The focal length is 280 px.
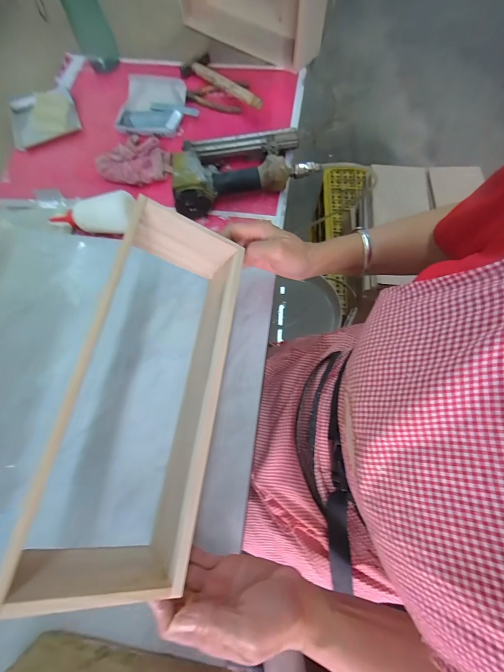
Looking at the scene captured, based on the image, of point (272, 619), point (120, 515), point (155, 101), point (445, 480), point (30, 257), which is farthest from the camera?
point (155, 101)

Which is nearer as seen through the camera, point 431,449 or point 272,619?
point 431,449

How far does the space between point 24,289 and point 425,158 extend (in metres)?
2.034

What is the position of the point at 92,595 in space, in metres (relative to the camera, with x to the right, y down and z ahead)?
(-0.112, 0.182, 0.196)

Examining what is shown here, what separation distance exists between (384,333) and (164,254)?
0.282 metres

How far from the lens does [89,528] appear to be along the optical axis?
0.314 m

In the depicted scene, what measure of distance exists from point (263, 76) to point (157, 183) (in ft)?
1.218

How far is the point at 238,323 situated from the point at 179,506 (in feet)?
0.773

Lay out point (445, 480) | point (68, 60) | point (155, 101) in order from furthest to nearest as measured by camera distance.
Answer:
point (68, 60) > point (155, 101) > point (445, 480)

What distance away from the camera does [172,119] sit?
57.6cm

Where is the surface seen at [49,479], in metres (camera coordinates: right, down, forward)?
(-0.250, 0.177, 0.345)

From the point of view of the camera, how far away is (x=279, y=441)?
1.319ft

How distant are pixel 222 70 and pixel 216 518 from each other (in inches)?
34.48

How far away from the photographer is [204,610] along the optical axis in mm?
228

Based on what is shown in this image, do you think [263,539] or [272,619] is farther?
[263,539]

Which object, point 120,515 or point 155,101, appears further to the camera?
point 155,101

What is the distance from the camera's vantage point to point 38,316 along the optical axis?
43.3 centimetres

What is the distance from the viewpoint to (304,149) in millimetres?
1368

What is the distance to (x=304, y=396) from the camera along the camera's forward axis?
0.382 meters

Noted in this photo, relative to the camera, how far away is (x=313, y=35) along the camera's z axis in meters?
0.571

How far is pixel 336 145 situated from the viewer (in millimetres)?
1500

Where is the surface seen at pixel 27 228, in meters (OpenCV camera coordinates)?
(-0.402, -0.192, 0.500)

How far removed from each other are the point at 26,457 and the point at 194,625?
0.303 meters
